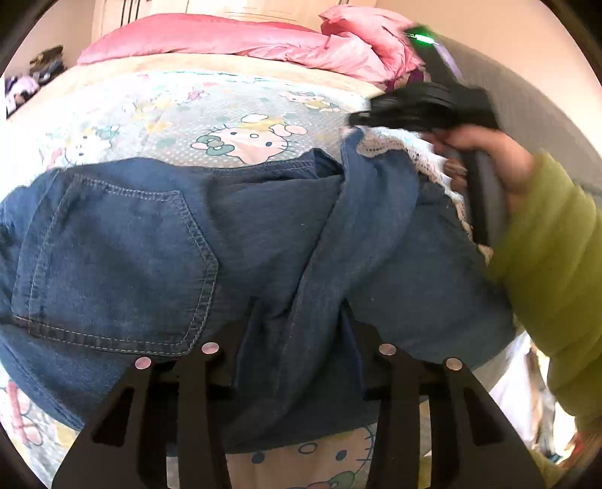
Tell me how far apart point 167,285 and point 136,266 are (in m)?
0.023

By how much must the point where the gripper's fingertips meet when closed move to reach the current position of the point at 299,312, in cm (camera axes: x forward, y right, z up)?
(-1.8, 0.1, 0.3)

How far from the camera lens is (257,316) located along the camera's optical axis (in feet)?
0.341

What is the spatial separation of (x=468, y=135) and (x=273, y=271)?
0.588ft

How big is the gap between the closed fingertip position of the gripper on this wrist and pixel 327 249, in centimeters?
3.8

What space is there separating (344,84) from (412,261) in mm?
651

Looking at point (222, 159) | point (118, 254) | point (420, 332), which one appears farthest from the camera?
point (222, 159)

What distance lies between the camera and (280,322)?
0.113 metres

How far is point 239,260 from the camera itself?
122 millimetres

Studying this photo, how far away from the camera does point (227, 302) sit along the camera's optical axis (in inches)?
4.34

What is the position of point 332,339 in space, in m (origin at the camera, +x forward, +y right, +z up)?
(0.110, 0.017, -0.046)

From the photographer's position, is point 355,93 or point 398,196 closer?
point 398,196

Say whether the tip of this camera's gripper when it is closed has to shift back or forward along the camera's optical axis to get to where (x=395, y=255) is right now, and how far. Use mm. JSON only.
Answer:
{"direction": "forward", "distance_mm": 34}

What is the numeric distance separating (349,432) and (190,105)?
15.17 inches

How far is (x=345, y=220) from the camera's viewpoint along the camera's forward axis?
0.146 meters

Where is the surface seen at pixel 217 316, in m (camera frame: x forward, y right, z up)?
(0.105, -0.040, -0.034)

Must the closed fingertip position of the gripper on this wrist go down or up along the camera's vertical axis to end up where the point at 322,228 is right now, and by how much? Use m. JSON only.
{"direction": "up", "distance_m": 0.047}

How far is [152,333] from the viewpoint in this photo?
8.9 centimetres

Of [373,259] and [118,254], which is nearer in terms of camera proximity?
[118,254]

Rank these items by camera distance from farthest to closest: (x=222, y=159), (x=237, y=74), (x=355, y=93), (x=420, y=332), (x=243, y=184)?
(x=355, y=93), (x=237, y=74), (x=222, y=159), (x=243, y=184), (x=420, y=332)

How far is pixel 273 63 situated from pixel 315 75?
0.131m

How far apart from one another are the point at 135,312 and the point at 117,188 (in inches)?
3.64

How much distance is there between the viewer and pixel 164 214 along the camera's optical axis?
127 mm

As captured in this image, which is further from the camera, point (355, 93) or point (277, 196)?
point (355, 93)

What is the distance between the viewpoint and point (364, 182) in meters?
0.169

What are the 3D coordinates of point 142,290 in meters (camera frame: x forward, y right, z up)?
(0.098, -0.081, -0.022)

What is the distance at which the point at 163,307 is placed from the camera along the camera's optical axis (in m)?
0.099
